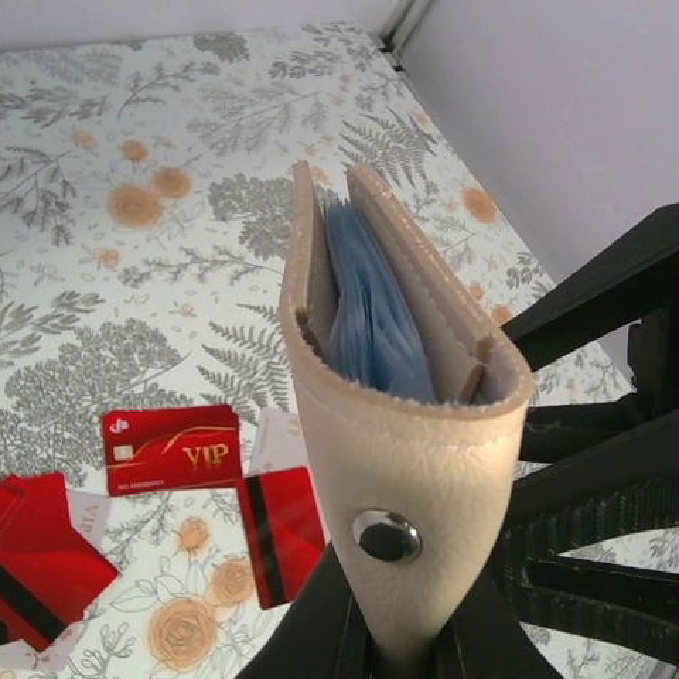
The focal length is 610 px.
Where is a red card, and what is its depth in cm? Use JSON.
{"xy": [173, 449], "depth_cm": 40.3}
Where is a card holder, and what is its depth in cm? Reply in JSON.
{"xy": [410, 460], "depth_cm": 5.2}
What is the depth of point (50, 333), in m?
0.399
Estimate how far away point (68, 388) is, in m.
0.390
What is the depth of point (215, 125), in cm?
54.7
